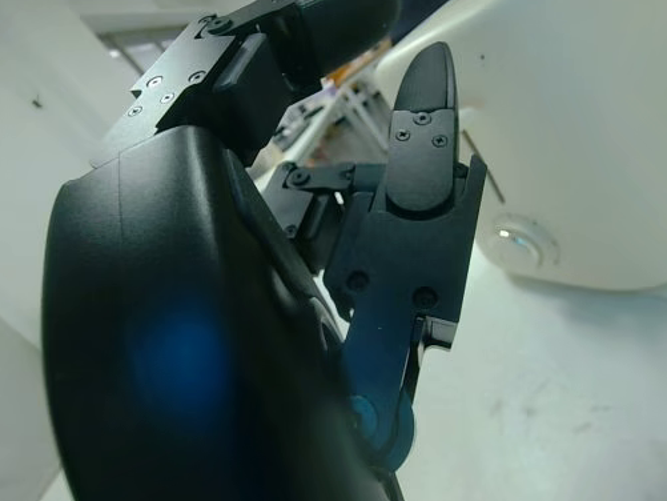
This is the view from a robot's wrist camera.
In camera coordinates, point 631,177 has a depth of 15.8 centimeters.
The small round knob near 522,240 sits 20.3 centimeters from the camera.
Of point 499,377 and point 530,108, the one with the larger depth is point 499,377.
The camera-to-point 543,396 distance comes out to 19.6 centimeters.
